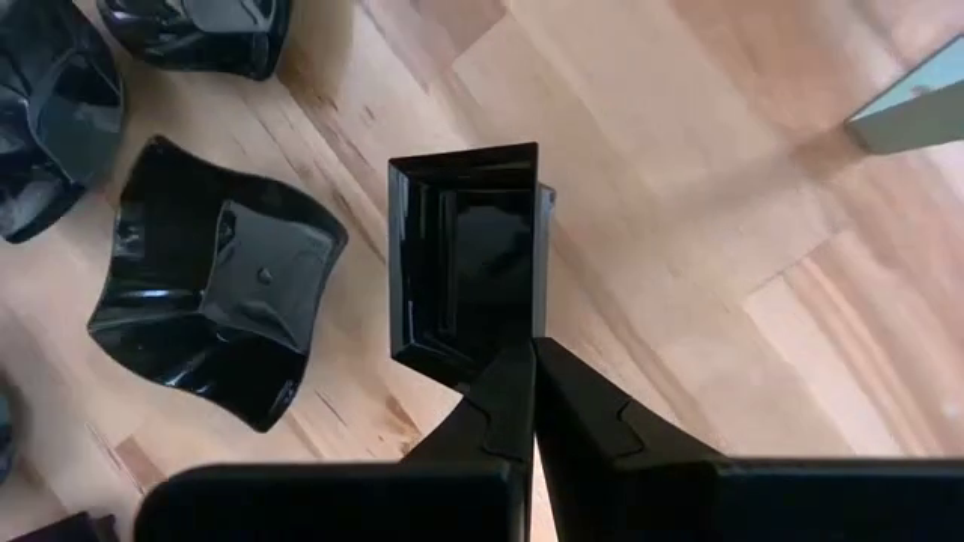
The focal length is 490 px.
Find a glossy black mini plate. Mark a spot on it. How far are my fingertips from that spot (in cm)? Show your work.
Where the fingertips would meet: at (535, 354), depth ≈ 10.9 cm
Glossy black mini plate: at (229, 243), depth ≈ 20.0 cm
Forward = object depth - fingertip depth = 20.0 - 10.9 = 9.1 cm
Right of the fingertips ≈ -11.7 cm
Down from the fingertips ≈ -3.0 cm
Distance = √(forward² + right² + down²) = √(9.1² + (-11.7)² + (-3.0)²) = 15.1 cm
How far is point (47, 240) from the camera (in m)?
0.224
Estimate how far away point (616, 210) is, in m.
0.181
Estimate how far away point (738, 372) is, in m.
0.180
